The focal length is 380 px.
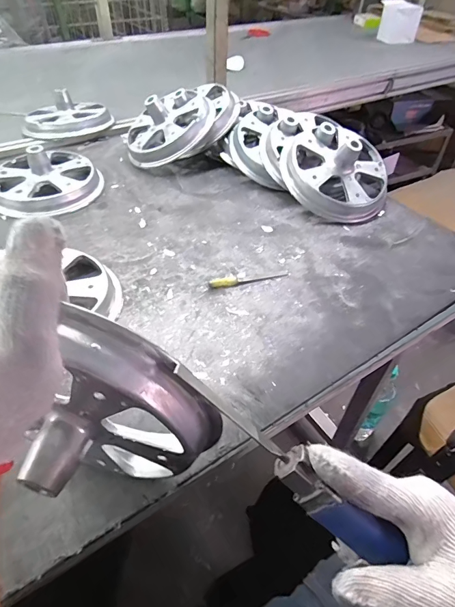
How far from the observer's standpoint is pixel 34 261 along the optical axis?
0.192 meters

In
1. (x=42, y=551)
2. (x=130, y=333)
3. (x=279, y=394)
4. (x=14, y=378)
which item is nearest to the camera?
(x=14, y=378)

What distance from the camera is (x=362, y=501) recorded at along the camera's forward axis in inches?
9.47

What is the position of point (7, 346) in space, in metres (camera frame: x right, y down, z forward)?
(-0.108, 0.021, 0.187)

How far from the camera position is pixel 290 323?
528 mm

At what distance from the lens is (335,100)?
1316 millimetres

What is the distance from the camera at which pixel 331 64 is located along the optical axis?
1.804 meters

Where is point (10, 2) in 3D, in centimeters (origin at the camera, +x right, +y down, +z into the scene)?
(-85.9, -119.1, 151.7)

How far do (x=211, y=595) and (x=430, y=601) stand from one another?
0.657 m

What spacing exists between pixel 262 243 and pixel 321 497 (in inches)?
18.19

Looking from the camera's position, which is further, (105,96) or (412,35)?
(412,35)

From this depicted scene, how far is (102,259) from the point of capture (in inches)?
23.74

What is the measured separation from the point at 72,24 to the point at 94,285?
1.677 meters

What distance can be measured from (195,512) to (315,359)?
0.794 metres

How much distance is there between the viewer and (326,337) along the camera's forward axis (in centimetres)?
51.1

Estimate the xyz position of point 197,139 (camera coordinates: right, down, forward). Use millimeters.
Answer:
(-59, -329, 767)

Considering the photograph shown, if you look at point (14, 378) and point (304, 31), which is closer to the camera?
point (14, 378)

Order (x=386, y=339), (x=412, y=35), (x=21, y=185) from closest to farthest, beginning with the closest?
(x=386, y=339) < (x=21, y=185) < (x=412, y=35)

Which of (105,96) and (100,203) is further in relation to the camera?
(105,96)

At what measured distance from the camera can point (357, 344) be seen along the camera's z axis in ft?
1.651

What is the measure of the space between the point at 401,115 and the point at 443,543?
5.355ft

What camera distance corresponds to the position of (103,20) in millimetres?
1353

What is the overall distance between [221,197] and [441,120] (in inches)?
49.77
